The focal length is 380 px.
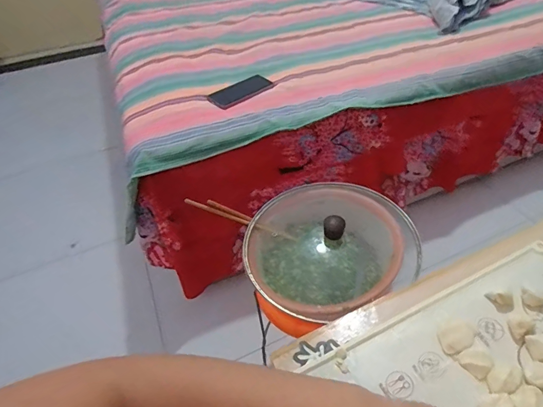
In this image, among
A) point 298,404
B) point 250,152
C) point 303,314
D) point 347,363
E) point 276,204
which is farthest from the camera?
point 250,152

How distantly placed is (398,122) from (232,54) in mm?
527

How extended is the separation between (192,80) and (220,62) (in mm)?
148

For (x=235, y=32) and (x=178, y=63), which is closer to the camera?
(x=178, y=63)

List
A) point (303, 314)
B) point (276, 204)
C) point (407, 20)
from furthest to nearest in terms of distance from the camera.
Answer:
point (407, 20), point (276, 204), point (303, 314)

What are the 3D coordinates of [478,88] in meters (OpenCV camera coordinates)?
(0.608, -0.340, 1.053)

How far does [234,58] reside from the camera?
1.14 meters

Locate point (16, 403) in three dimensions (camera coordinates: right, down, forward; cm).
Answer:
(-15.8, 12.7, 26.7)

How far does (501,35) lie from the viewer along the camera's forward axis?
111.0cm

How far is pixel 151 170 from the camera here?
2.860 ft

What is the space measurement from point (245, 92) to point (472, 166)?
81.3cm

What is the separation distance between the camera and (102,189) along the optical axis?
182.3cm

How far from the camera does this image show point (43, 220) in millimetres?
1758

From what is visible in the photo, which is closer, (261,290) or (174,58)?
(261,290)

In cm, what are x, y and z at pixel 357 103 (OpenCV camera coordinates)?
(22.6, -25.7, 96.4)

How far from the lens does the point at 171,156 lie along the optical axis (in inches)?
34.63

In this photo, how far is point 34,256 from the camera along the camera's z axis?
168.7 cm

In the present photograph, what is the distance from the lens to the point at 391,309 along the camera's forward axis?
18.29 inches

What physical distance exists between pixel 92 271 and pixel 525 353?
131.2cm

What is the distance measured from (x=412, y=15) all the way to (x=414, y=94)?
0.45 m

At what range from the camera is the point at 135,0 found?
1.66m

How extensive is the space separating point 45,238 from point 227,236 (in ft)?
3.51

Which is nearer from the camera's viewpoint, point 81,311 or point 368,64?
point 368,64
